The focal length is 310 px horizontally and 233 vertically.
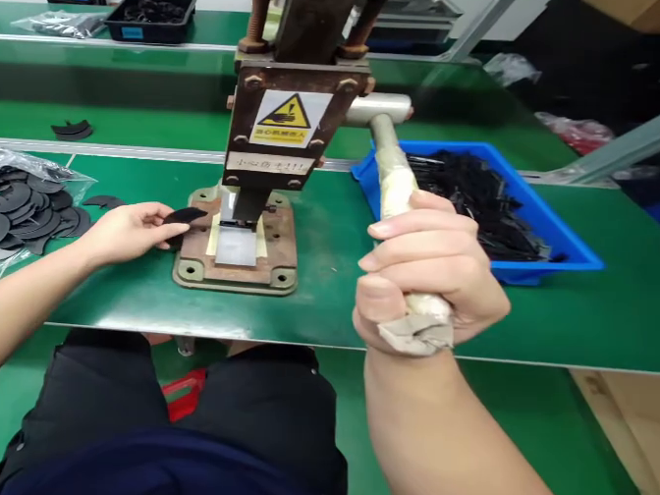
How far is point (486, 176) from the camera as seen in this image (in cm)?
66.6

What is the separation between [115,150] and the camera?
451 millimetres

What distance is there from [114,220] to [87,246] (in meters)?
0.051

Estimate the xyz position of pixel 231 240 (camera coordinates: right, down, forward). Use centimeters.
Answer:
(-12.1, -1.0, 39.9)

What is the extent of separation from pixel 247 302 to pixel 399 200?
26.4cm

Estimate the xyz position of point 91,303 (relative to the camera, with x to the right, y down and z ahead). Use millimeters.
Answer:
(-290, 103, 333)

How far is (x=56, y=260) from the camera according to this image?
24.0 cm

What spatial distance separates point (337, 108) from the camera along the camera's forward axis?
0.737 ft

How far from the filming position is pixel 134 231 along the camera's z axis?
11.99 inches

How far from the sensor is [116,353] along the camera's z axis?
475 mm

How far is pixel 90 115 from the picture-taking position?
2.164m

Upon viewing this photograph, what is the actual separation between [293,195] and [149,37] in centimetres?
92.7

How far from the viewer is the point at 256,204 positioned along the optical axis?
34.1 centimetres

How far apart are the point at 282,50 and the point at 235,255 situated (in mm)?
282

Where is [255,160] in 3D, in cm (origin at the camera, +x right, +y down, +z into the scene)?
(-5.9, -9.9, 26.5)

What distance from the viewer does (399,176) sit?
0.264 metres
